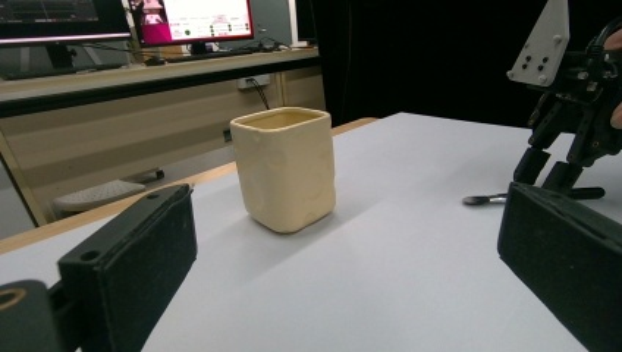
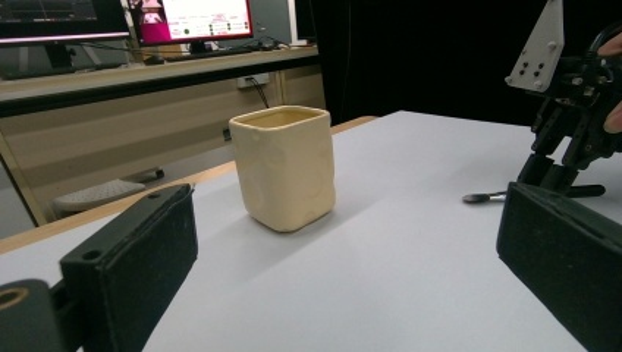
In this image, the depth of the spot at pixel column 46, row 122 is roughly 45 inches.
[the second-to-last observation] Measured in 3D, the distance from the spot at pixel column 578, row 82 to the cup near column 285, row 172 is 11 inches.
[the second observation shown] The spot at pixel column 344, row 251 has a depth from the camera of 11 inches.
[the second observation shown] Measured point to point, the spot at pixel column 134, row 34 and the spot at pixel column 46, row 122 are 28 inches apart.
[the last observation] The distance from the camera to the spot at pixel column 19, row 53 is 63 inches.
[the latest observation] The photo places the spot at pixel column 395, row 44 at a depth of 54 inches.
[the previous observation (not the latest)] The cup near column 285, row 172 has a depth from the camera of 11 inches.
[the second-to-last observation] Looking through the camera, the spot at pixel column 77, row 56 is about 68 inches away.
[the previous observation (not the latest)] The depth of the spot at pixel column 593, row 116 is 11 inches.
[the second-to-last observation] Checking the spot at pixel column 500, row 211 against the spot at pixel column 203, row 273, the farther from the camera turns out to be the spot at pixel column 500, row 211.
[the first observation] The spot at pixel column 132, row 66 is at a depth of 54 inches.
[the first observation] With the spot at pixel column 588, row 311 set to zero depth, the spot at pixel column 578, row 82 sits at 8 inches.
